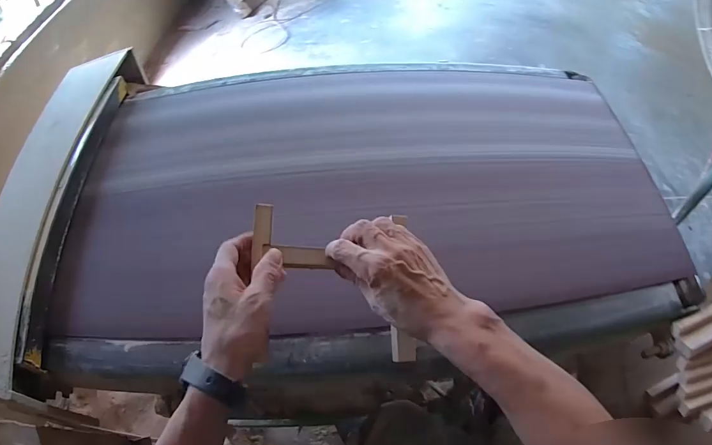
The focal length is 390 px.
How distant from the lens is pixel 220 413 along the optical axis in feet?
0.926

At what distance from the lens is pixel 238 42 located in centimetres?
232.6

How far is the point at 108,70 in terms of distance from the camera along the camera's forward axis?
0.666 m

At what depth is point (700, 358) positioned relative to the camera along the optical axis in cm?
37.3

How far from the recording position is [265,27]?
96.26 inches

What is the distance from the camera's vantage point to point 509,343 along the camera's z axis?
288mm

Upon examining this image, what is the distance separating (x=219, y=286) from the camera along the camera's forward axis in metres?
0.312

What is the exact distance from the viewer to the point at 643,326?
15.96 inches

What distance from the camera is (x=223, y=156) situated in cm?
54.0
